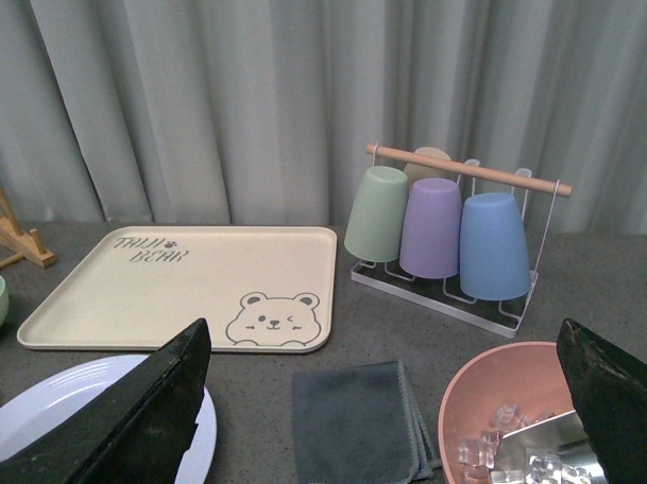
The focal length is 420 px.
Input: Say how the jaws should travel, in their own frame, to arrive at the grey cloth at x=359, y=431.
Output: 9 mm to the right, then 287 mm down, then 173 mm forward
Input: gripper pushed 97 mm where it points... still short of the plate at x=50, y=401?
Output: yes
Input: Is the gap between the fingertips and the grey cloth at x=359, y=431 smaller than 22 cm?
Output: no
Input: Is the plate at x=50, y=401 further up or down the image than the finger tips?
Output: down
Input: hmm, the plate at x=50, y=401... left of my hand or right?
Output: left
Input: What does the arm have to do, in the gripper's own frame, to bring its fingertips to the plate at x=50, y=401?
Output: 291 mm to the left, then 275 mm down, then 194 mm forward
